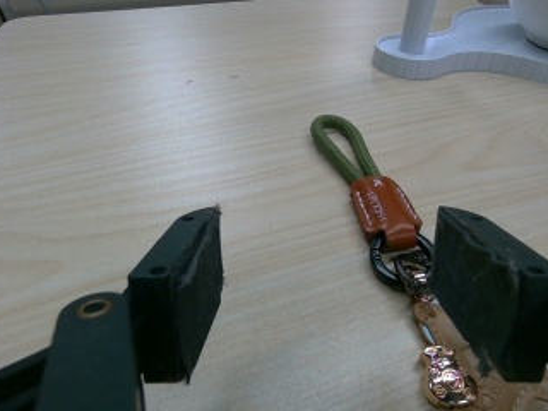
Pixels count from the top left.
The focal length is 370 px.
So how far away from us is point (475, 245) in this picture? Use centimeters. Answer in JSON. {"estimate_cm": 7.7}
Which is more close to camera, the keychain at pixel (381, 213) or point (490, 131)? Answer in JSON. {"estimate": "keychain at pixel (381, 213)"}
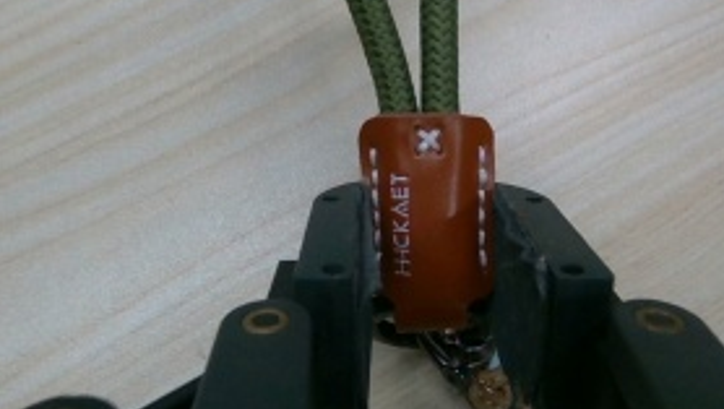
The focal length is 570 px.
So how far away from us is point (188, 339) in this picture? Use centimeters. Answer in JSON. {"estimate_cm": 13.2}
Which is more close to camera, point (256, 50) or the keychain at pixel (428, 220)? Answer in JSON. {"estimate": "keychain at pixel (428, 220)"}
